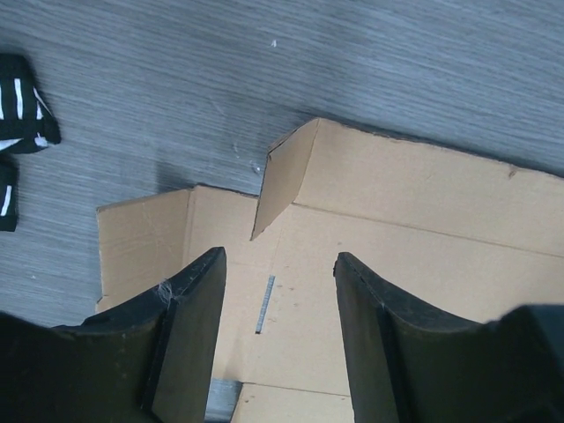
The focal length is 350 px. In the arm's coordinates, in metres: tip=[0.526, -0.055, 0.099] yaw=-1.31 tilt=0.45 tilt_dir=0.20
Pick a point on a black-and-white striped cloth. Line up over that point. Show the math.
Black-and-white striped cloth: pixel (28, 123)
Where the gripper would land: (275, 199)
Offset right in the picture ≈ -0.138 m
Offset up in the picture ≈ 0.041 m
Picture right, in the arm's axes = (cos(yaw), sin(yaw)) = (cos(-1.31), sin(-1.31)) = (0.258, -0.966)
Picture up, in the arm's axes = (-sin(yaw), cos(yaw)) = (0.966, 0.258)
Move = offset right × picture right + offset up × picture up = -0.138 × (0.258, -0.966) + 0.041 × (0.966, 0.258) = (0.004, 0.144) m
New position = tip + move = (0.526, -0.055) + (0.004, 0.144) = (0.530, 0.089) m
Length of the move = √(0.004² + 0.144²) = 0.144 m
Lined up before the move (within 0.02 m)? 0.144 ≥ 0.02, so no
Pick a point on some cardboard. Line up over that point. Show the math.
Cardboard: pixel (461, 228)
Where the gripper would land: (275, 199)
Offset right in the picture ≈ 0.130 m
Offset up in the picture ≈ -0.029 m
Picture right, in the arm's axes = (cos(yaw), sin(yaw)) = (cos(-1.31), sin(-1.31)) = (0.258, -0.966)
Picture up, in the arm's axes = (-sin(yaw), cos(yaw)) = (0.966, 0.258)
Move = offset right × picture right + offset up × picture up = 0.130 × (0.258, -0.966) + (-0.029) × (0.966, 0.258) = (0.006, -0.133) m
New position = tip + move = (0.526, -0.055) + (0.006, -0.133) = (0.532, -0.188) m
Length of the move = √(0.006² + (-0.133)²) = 0.133 m
Lined up before the move (within 0.02 m)? 0.133 ≥ 0.02, so no
